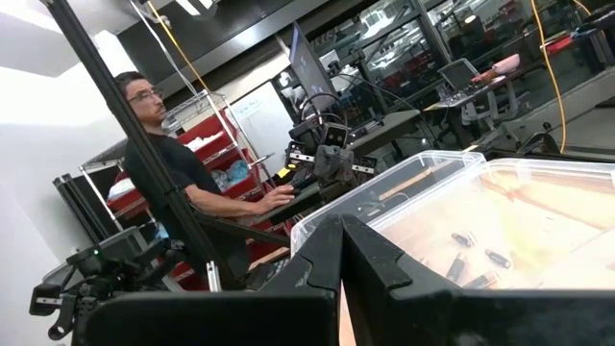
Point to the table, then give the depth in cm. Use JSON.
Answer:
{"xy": [388, 132], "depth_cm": 115.4}

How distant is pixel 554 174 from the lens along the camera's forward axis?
10.49 inches

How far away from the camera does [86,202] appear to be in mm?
2431

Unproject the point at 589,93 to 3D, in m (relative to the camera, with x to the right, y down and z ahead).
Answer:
(2.481, -0.724, 2.788)

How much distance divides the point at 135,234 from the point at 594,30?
3.46 m

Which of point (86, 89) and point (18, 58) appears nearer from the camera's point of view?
point (18, 58)

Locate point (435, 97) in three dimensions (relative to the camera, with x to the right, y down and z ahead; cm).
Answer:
(131.4, -82.3, 335.4)

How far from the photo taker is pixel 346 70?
1.69m

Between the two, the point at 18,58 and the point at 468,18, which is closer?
the point at 18,58

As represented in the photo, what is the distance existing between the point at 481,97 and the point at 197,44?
290.0 cm

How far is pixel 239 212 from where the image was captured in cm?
122.1

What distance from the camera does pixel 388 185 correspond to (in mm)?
491

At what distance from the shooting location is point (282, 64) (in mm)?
3469

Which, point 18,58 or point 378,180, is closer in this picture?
point 378,180

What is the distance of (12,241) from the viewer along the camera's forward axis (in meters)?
2.02

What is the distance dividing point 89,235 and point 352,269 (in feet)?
9.66

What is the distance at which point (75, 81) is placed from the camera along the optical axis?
2.96 m

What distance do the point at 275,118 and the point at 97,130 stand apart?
5.448 ft
